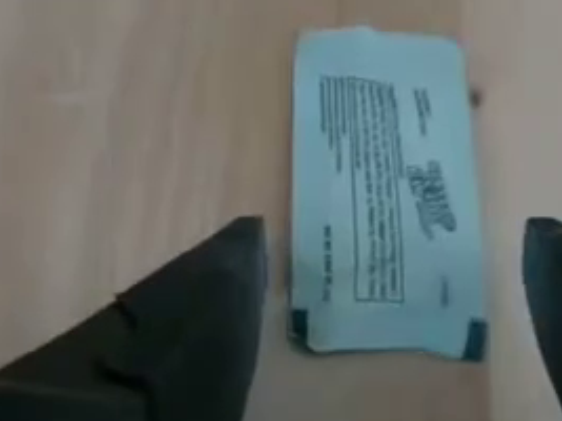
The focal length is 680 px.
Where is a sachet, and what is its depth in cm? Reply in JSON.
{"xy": [384, 192], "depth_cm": 11.7}
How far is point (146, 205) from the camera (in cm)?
10.7
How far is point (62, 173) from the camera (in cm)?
10.7
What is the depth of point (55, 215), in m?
0.104
